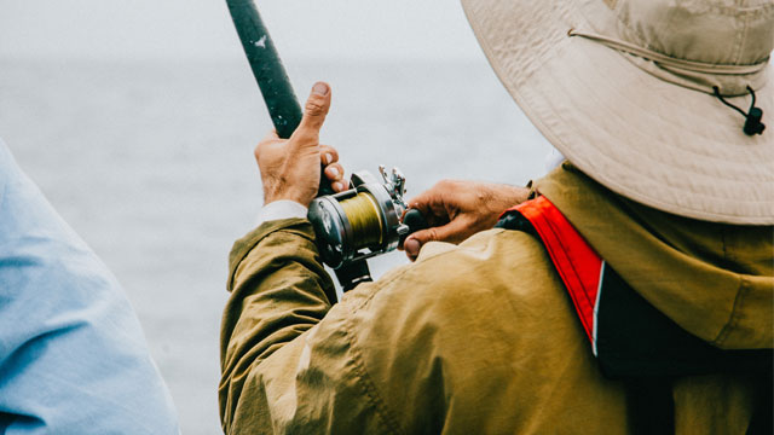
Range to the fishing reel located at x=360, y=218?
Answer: approximately 1069 millimetres
